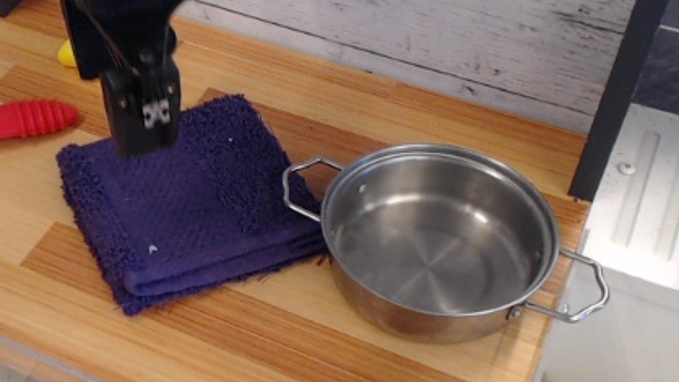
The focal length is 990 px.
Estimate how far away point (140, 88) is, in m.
0.380
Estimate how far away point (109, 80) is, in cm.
38.4
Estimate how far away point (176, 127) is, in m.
0.413
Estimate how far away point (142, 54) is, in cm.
36.2
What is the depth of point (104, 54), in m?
0.450
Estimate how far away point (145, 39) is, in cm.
36.8
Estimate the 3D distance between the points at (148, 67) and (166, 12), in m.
0.029
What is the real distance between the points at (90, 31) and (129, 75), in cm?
7.1
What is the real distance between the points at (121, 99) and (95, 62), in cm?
7.6
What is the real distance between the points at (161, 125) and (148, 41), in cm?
5.3
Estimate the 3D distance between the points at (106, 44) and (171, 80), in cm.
7.5
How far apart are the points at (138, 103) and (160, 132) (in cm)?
3.1
